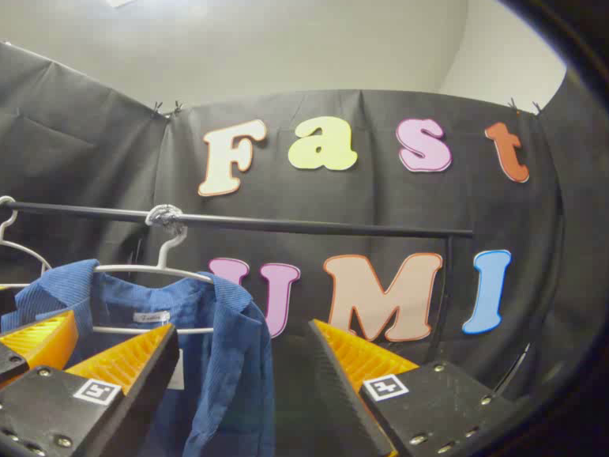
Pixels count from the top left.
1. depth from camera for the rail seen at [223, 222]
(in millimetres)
315 mm from the camera.
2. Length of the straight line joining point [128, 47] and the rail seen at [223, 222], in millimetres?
Straight line: 1545 mm.
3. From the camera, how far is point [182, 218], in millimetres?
Maybe 297 mm.
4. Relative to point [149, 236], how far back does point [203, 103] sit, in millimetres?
153 mm, approximately.
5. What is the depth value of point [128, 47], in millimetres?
Roughly 805 mm from the viewpoint.
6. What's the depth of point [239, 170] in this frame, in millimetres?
Approximately 880 mm.
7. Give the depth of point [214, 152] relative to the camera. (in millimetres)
That's 916 mm.
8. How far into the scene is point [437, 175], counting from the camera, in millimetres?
Approximately 748 mm.
